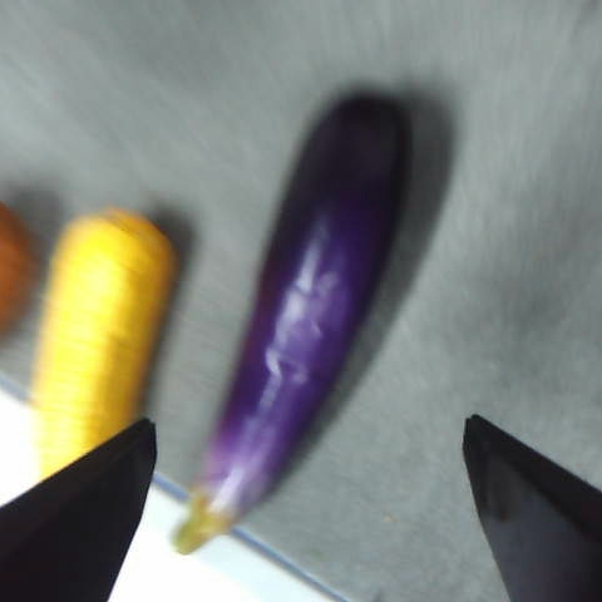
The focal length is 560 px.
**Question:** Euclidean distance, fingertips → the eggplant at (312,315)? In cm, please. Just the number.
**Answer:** 8.8

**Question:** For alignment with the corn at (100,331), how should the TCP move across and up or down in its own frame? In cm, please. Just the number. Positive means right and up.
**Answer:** (-8.9, -2.7)

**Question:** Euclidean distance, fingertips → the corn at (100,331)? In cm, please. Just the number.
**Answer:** 14.7

